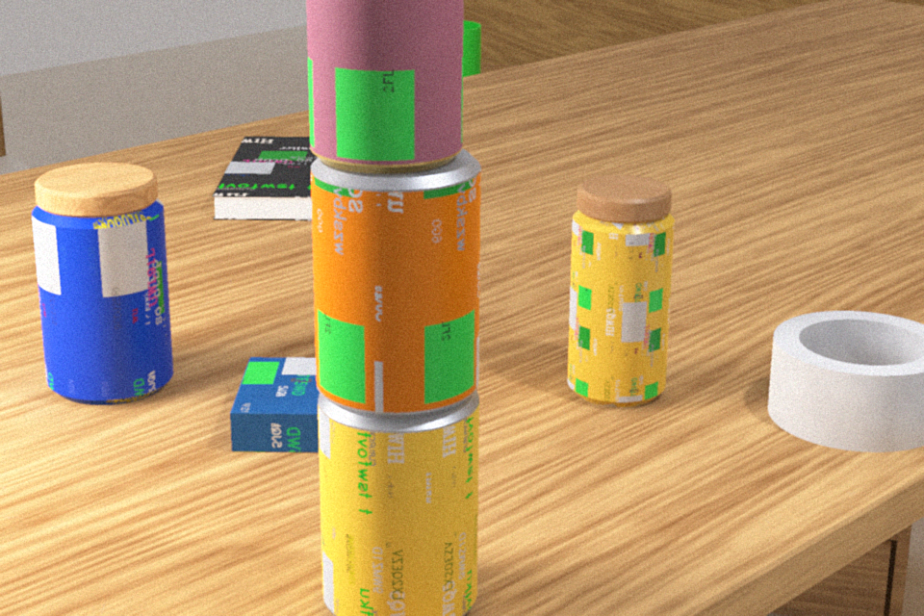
The can at (x=397, y=288) sits 70.1 centimeters from the camera.
The spot at (x=252, y=388) is at a depth of 97.3 centimeters.
The depth of the jar at (x=620, y=290) is 98.0 centimeters.
